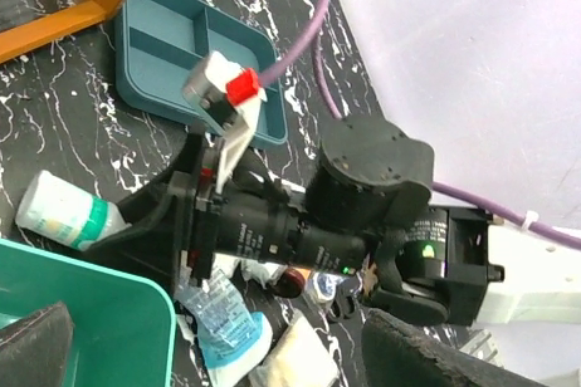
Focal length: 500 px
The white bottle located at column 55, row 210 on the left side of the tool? yes
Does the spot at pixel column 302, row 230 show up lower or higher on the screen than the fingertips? In the image, the spot at pixel column 302, row 230 appears higher than the fingertips.
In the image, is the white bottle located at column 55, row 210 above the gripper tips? Yes.
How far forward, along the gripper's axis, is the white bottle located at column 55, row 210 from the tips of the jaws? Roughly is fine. The white bottle located at column 55, row 210 lies ahead of the gripper tips, along the gripper axis, by 7 inches.
